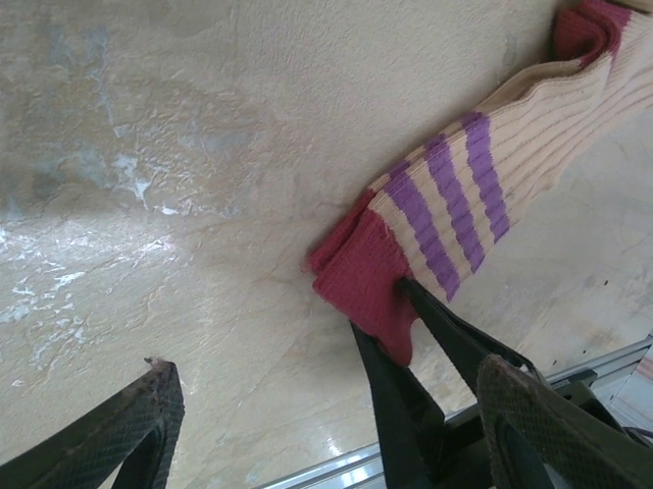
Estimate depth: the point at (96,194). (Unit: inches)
4.7 inches

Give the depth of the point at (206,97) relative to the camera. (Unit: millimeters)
123 millimeters

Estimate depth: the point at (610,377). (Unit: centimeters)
57.3 centimeters

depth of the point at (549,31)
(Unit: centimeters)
18.6 centimeters

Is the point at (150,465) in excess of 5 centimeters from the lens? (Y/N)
Y

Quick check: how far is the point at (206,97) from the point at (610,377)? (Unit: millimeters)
685 millimeters

